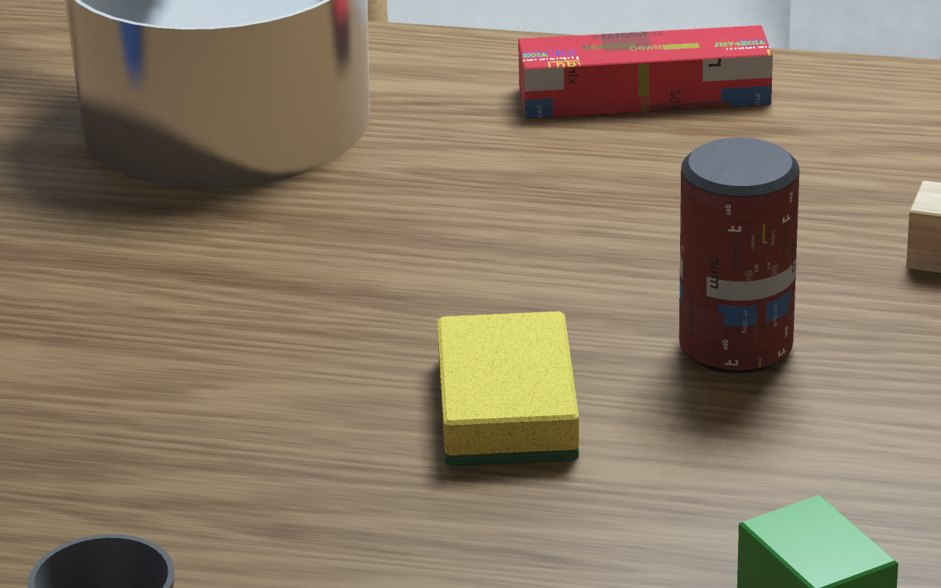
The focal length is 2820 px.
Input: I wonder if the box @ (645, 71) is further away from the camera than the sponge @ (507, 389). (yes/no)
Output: Yes.
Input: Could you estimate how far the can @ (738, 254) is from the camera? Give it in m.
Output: 1.57
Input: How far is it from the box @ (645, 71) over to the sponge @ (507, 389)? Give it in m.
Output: 0.40
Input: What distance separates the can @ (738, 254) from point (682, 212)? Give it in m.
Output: 0.04
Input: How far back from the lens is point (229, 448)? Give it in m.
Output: 1.56
